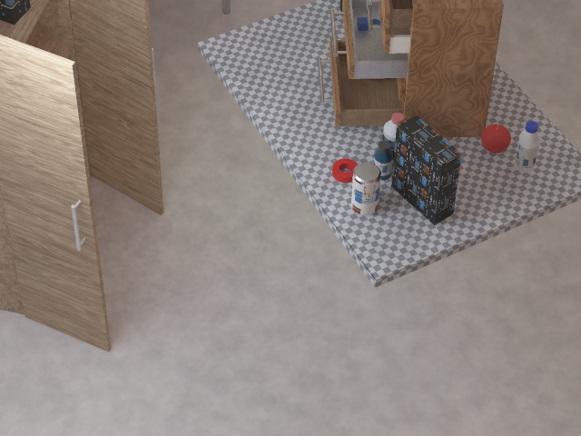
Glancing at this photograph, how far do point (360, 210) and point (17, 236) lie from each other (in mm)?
970

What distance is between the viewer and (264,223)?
463.6cm

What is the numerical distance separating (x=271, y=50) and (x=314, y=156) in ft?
1.33

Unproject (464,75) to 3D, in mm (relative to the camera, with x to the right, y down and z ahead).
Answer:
(421, -344, 3768)

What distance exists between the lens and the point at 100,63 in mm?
4334

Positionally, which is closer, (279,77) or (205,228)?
(279,77)

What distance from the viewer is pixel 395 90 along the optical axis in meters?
4.01

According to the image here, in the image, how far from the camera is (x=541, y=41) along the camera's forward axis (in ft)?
17.02

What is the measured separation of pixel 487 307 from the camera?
4436 mm

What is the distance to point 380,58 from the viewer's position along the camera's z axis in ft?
12.62

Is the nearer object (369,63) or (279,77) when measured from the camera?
(369,63)

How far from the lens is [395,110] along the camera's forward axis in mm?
3890

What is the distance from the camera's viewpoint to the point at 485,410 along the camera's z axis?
13.787 ft

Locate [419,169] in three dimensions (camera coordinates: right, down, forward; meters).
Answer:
(0.304, -0.114, 3.660)

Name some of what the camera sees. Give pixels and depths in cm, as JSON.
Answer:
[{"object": "box", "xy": [426, 170], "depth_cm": 363.8}]

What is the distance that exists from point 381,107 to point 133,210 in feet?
3.36

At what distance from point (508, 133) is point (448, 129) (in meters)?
0.15

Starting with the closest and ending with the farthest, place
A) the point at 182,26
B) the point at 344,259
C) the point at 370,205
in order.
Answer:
the point at 370,205
the point at 344,259
the point at 182,26
